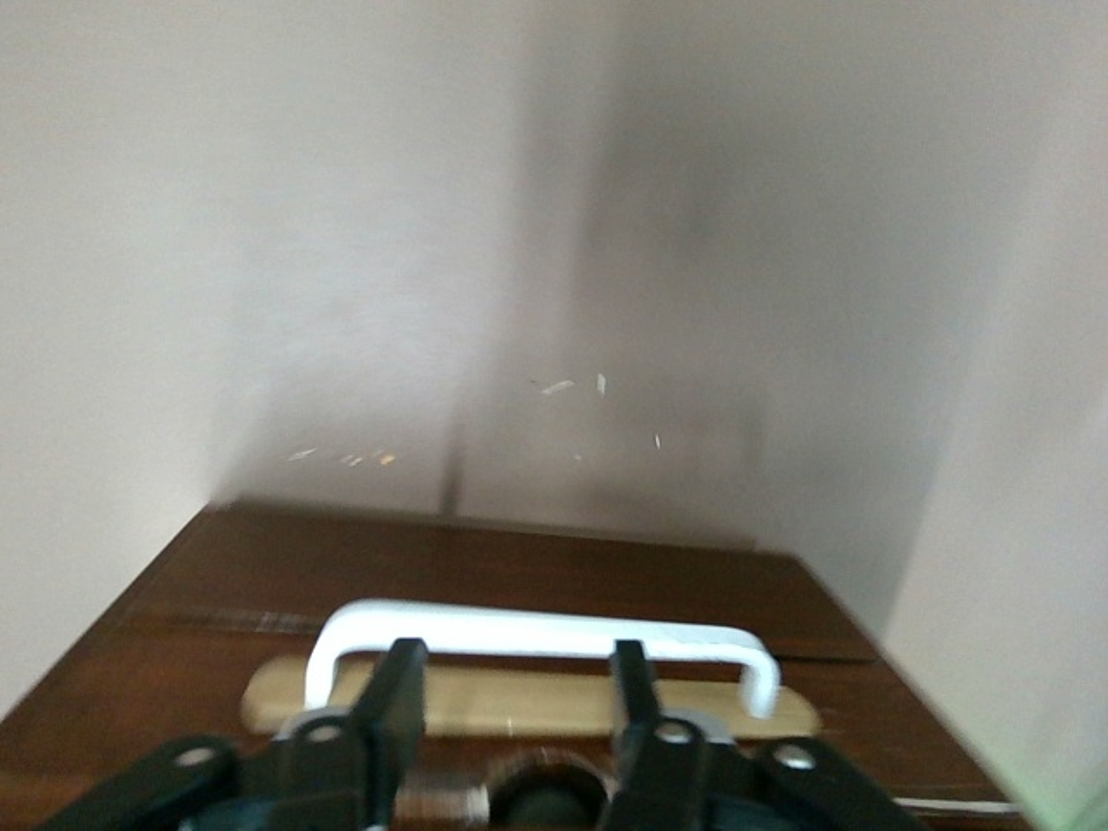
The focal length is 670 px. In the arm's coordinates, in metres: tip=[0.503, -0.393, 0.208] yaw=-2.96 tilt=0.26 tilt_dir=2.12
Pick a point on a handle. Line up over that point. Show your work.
Handle: pixel (537, 631)
Going straight down, the gripper lands at: (502, 410)
Offset right in the image ≈ 0.008 m
Offset up in the image ≈ -0.029 m
Image right, in the arm's axes = (cos(yaw), sin(yaw)) = (cos(-2.96), sin(-2.96)) = (-0.984, -0.181)
Image up, in the arm's axes = (-sin(yaw), cos(yaw)) = (0.181, -0.984)
Move = offset right × image right + offset up × image up = 0.008 × (-0.984, -0.181) + (-0.029) × (0.181, -0.984) = (-0.013, 0.027) m
Target = tip + move = (0.503, -0.393) + (-0.013, 0.027) = (0.490, -0.366) m
Distance to move = √((-0.013)² + 0.027²) = 0.030 m
Lined up before the move (within 0.02 m)? 0.030 ≥ 0.02, so no
